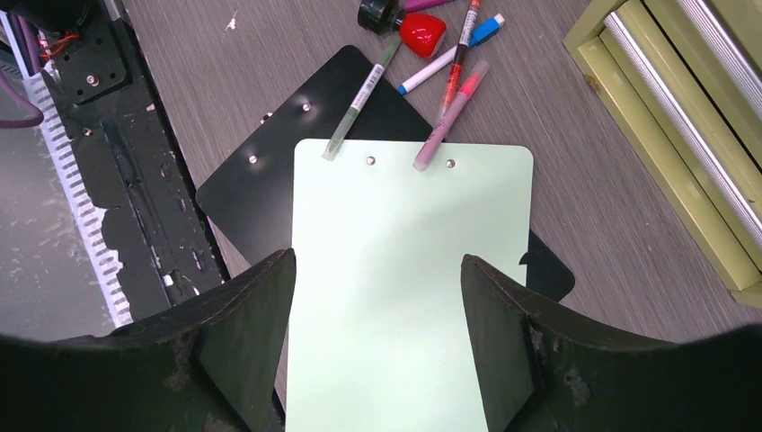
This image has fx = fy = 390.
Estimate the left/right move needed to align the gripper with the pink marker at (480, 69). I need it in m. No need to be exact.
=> right: 0.09
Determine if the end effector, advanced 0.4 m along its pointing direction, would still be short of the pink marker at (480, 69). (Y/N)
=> N
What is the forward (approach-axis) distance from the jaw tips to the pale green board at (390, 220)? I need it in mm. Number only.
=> 145
